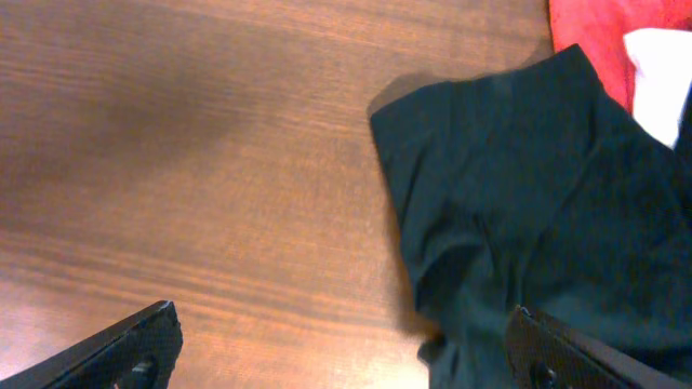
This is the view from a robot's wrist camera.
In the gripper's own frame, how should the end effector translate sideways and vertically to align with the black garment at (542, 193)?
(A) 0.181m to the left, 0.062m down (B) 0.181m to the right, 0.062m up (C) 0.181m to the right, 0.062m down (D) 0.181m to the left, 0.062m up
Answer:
C
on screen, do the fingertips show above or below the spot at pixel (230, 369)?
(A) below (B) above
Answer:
B
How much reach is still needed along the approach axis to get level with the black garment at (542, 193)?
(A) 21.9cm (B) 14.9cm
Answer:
A
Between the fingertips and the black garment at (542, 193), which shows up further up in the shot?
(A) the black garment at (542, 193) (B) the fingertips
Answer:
A
